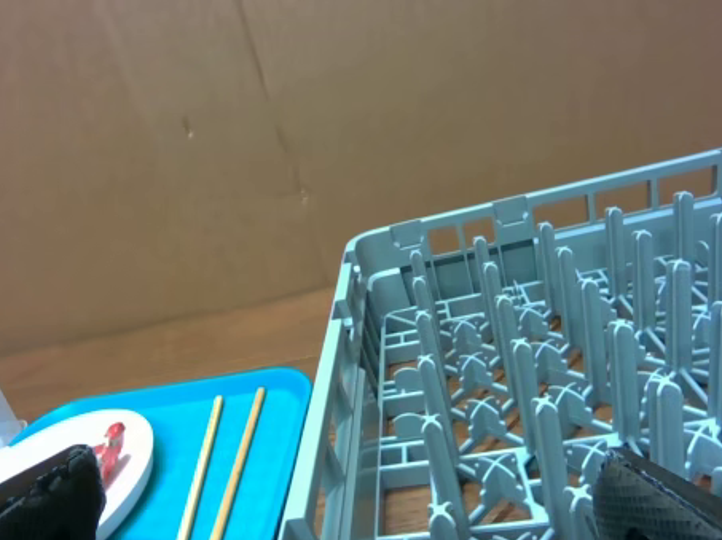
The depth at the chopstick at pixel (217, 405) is 46.0 cm.
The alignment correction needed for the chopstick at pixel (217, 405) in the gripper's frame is 11.7 cm left and 21.8 cm down.
